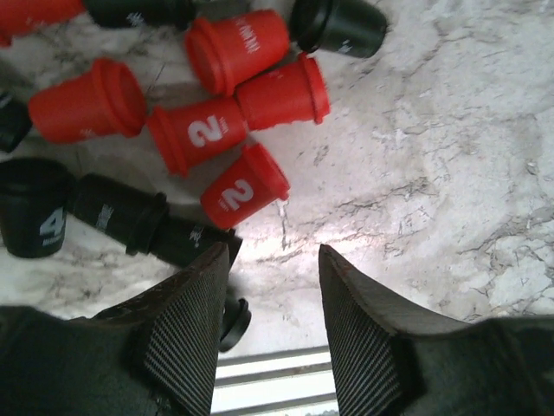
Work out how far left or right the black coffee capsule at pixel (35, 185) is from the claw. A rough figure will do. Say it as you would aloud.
ten centimetres to the left
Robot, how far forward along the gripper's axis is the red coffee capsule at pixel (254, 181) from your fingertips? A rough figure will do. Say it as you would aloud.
four centimetres
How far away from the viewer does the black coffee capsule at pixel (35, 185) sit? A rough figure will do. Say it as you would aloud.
fifteen centimetres
